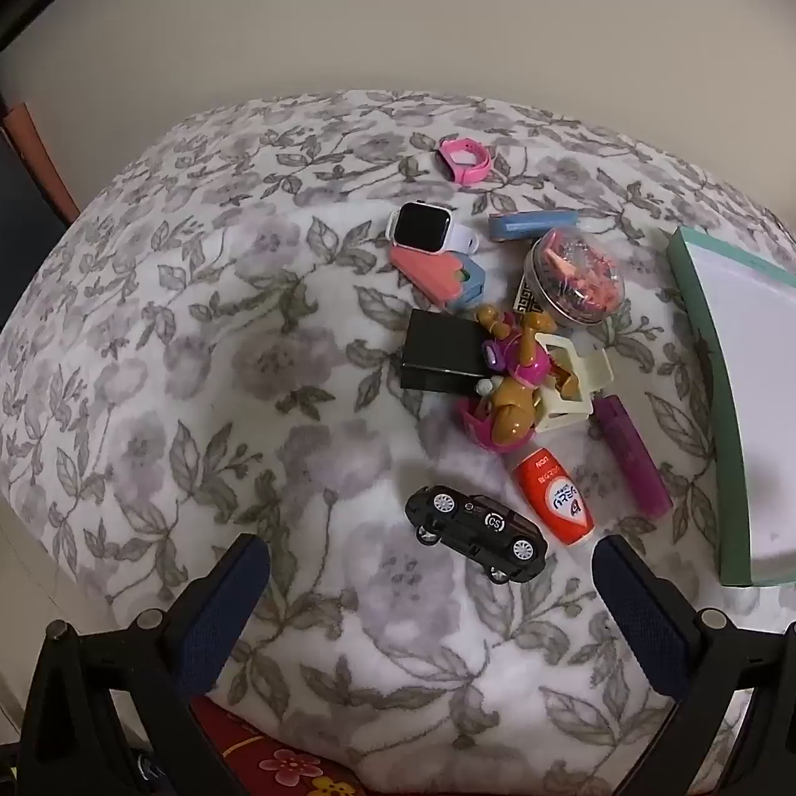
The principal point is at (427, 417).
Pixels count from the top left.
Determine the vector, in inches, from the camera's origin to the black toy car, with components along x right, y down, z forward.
(1.0, 1.9, 6.8)
